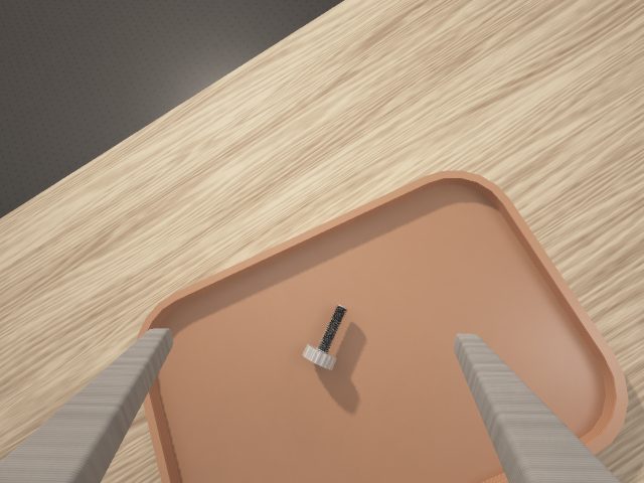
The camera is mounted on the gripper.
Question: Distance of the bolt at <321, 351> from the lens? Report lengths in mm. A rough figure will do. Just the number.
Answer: 210

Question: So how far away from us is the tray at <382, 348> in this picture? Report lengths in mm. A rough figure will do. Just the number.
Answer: 218

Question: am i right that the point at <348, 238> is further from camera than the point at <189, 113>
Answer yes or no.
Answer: no

